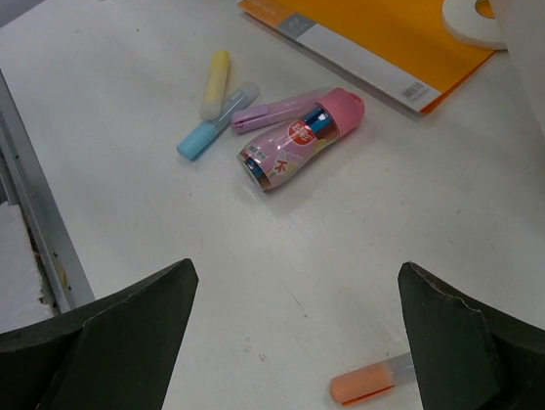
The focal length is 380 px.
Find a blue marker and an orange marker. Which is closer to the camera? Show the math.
Blue marker: pixel (196, 142), depth ≈ 41.2 cm
Orange marker: pixel (363, 384), depth ≈ 26.7 cm
Comparison: 26.7 < 41.2
Closer to the camera: orange marker
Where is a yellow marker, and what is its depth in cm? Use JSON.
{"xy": [220, 64], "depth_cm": 45.6}
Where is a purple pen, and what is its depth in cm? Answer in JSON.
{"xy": [255, 117], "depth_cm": 41.1}
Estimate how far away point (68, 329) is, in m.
0.08
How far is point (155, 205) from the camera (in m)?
0.41
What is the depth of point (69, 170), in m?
0.46
